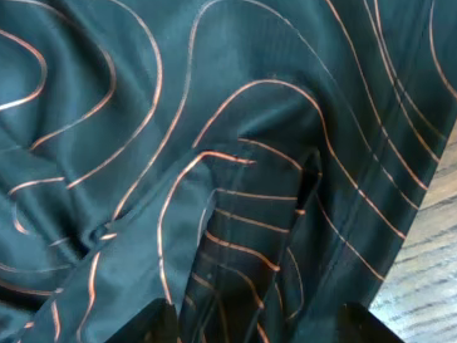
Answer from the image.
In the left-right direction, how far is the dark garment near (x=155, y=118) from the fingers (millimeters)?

My estimate is 34mm left.

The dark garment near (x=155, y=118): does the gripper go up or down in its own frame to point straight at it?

You'd move up.

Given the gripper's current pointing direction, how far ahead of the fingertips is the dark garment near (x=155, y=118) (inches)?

About 2.4in, forward only.

